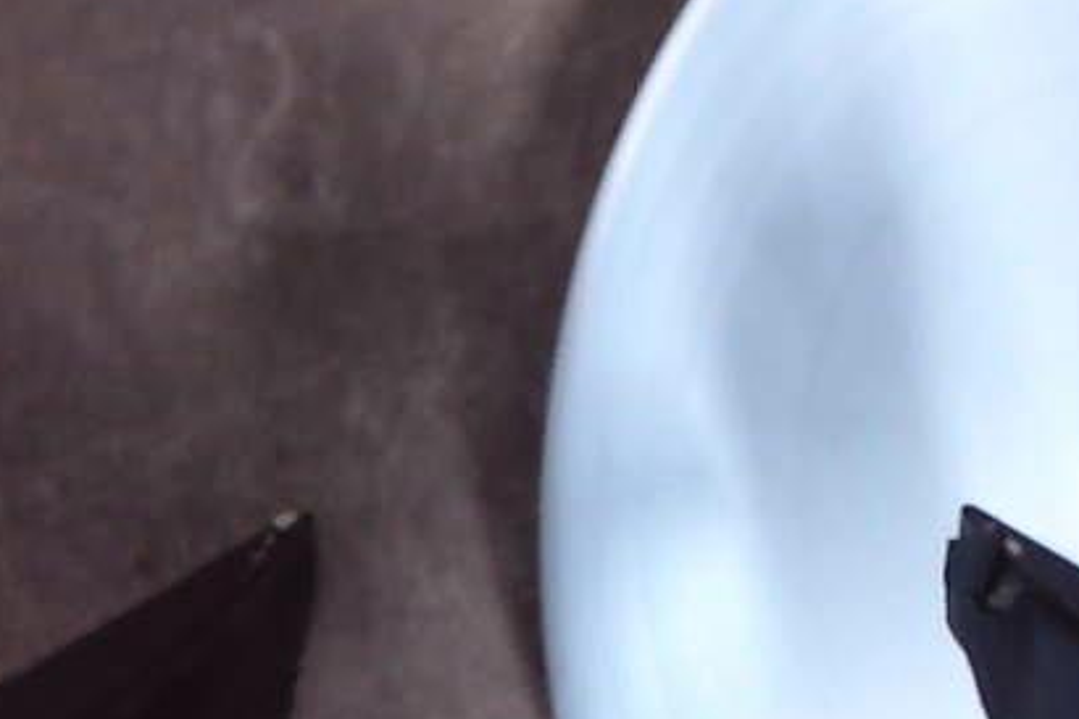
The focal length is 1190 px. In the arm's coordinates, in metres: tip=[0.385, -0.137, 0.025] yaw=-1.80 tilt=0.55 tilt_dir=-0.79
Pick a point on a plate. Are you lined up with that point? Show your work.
Plate: at (1030, 183)
Where the gripper would land: (601, 541)
Offset right in the image ≈ 0.062 m
Offset up in the image ≈ 0.047 m
Image right, in the arm's axes = (cos(yaw), sin(yaw)) = (cos(-1.80), sin(-1.80)) = (-0.227, -0.974)
Image up, in the arm's axes = (-sin(yaw), cos(yaw)) = (0.974, -0.227)
Move = offset right × image right + offset up × image up = 0.062 × (-0.227, -0.974) + 0.047 × (0.974, -0.227) = (0.032, -0.071) m
New position = tip + move = (0.385, -0.137) + (0.032, -0.071) = (0.417, -0.208) m
Distance to move = √(0.032² + (-0.071)²) = 0.078 m
Lined up (within 0.02 m)? 0.078 ≥ 0.02, so no
